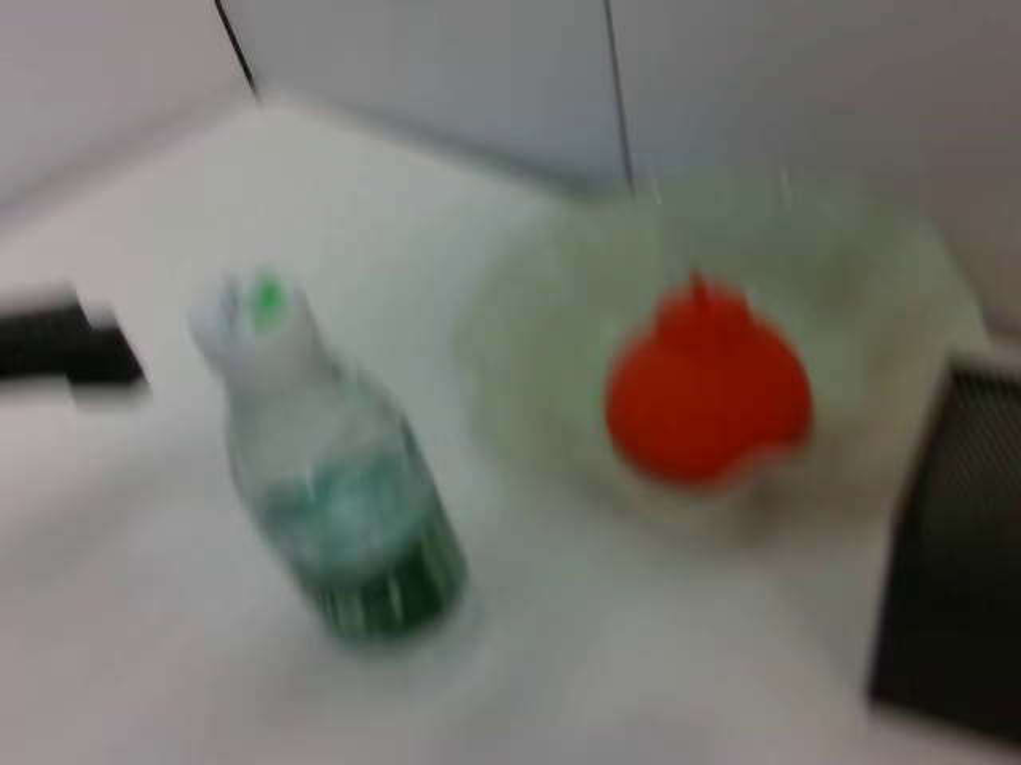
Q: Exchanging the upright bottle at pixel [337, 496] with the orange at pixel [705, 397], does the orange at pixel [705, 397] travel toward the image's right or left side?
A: left
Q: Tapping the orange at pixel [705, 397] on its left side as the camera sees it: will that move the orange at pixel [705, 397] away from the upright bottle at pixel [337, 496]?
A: yes
